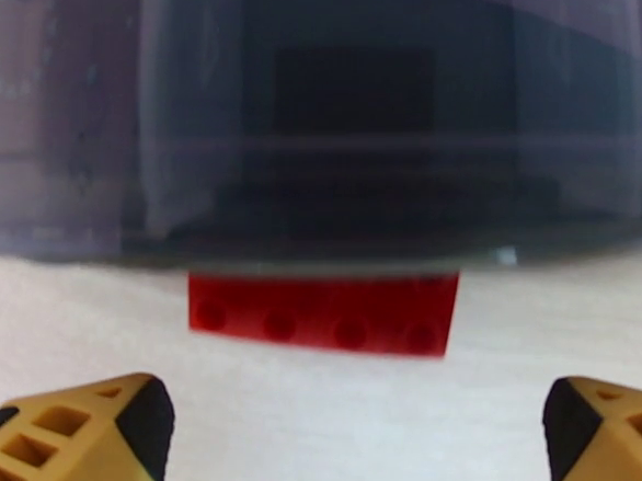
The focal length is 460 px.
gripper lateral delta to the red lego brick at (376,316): Right: 0.3 cm.
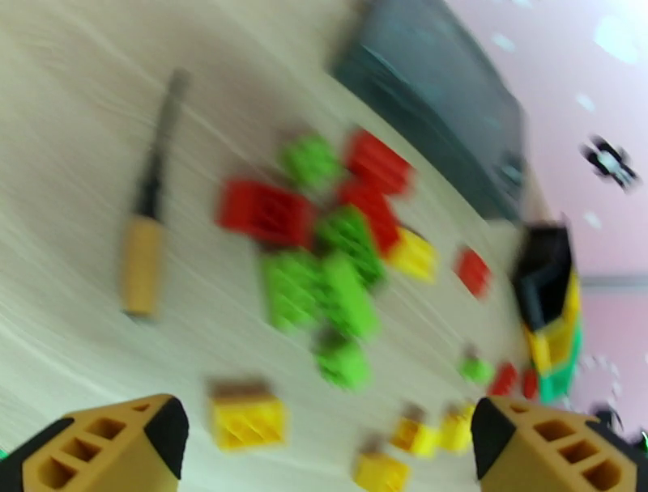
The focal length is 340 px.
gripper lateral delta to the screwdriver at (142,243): Left: 10.1 cm.
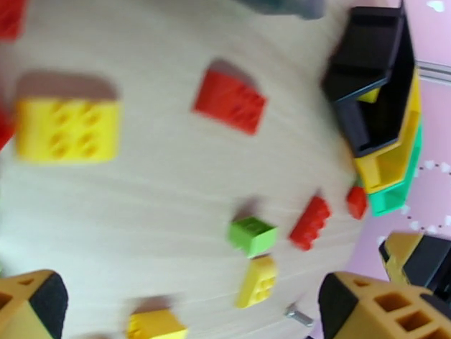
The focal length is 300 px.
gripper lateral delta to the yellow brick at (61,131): Left: 6.6 cm.
